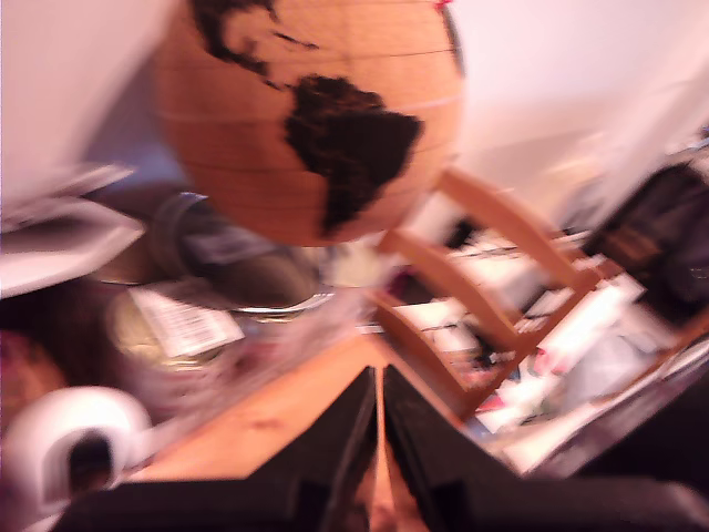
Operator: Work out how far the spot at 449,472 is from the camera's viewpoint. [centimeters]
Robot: Roughly 8.0 cm
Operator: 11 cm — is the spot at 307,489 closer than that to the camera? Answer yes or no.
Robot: Yes
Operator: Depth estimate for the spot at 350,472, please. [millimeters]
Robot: Roughly 88 mm
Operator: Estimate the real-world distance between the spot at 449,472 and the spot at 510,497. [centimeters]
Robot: Roughly 2.7 cm
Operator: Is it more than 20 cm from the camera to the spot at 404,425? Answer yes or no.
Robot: No
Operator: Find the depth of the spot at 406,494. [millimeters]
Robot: Roughly 96 mm
